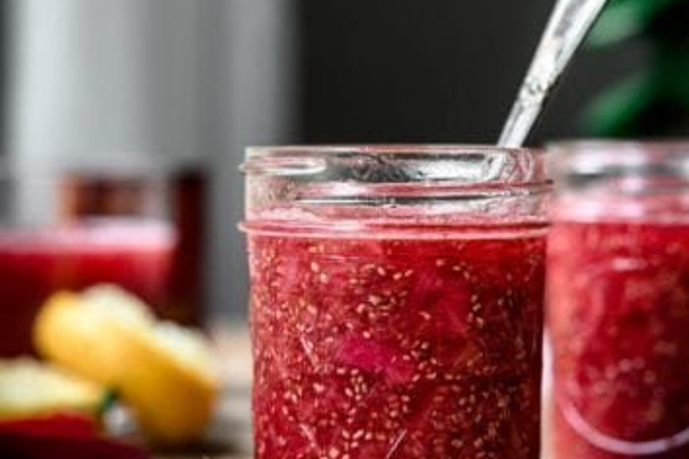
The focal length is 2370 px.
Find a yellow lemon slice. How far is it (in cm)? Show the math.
Location: (133, 358)
Edges: (47, 300), (211, 411)
Span in pixels = √((211 - 47)² + (411 - 300)²) = 198 px
Actual span ≈ 6.1 cm
Distance = focal length · actual span / span in pixels = 2370 · 6.1 / 198 = 73.0 cm
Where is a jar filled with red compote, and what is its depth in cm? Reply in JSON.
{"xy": [399, 364], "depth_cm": 50.9}
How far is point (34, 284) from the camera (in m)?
0.78
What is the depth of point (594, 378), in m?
0.62
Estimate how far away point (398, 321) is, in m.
0.51
